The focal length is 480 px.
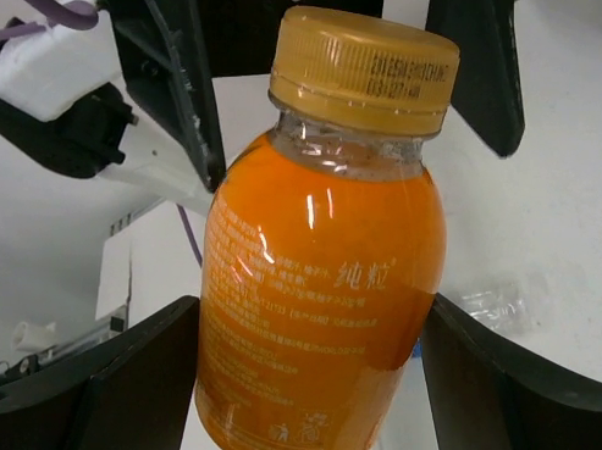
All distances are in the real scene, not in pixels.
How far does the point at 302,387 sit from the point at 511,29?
12.8cm

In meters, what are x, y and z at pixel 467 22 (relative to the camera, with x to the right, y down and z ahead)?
(0.056, -0.068, 0.161)

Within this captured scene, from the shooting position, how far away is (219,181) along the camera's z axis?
13.5cm

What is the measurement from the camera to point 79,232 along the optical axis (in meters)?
1.17

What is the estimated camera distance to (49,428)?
0.228ft

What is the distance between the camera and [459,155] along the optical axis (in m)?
0.65

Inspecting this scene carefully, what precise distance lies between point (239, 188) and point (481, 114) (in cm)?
9.7

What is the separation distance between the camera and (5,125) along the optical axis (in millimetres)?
431

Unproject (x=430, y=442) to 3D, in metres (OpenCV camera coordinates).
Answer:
(0.143, 0.240, 0.515)

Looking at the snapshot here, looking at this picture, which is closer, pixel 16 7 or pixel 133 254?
pixel 16 7

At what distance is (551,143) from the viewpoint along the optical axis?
574 millimetres

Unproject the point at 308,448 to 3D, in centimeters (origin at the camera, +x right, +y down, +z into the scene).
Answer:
(0.2, 5.7, 12.1)

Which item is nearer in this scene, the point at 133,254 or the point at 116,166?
the point at 116,166

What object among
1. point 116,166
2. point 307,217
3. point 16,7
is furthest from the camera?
point 16,7

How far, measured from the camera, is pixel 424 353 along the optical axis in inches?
5.50

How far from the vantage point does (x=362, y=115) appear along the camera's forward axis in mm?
94

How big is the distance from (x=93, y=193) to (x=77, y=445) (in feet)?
3.54

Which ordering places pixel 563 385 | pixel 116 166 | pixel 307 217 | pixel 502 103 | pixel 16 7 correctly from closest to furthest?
1. pixel 563 385
2. pixel 307 217
3. pixel 502 103
4. pixel 116 166
5. pixel 16 7

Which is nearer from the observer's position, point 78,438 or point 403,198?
point 78,438

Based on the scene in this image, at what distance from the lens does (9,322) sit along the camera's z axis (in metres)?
1.31

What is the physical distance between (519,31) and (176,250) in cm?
70.3

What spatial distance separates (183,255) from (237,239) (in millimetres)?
862

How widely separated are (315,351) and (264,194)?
36 millimetres
